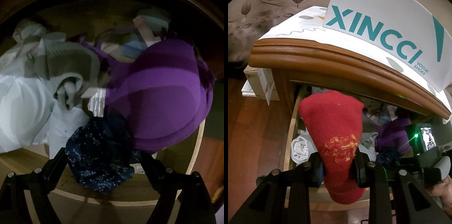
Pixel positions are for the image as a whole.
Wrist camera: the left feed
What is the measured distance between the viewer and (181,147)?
0.402 ft

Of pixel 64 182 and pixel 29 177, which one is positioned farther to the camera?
pixel 64 182

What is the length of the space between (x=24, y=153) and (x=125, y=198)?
0.198 metres

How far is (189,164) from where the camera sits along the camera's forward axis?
10.0 cm

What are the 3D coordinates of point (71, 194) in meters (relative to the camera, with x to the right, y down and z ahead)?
(-0.056, 0.120, 0.111)

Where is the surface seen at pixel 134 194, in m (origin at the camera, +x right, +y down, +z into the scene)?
(0.038, 0.123, 0.121)

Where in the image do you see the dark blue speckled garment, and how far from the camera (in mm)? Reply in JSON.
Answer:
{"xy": [100, 160], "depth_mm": 86}

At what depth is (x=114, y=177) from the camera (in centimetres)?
8.5

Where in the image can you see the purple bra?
[160,103]

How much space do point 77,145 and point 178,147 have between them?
137 millimetres

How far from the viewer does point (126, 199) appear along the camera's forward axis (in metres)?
0.112

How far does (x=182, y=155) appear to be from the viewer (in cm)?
11.7

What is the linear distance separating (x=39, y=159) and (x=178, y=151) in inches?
8.81

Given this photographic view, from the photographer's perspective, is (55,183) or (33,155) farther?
(33,155)

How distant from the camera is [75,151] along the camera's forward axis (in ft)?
0.269

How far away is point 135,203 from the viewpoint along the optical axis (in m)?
0.106

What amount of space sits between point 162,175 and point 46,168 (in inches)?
3.54

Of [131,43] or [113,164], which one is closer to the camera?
[113,164]

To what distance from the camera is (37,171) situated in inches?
2.24
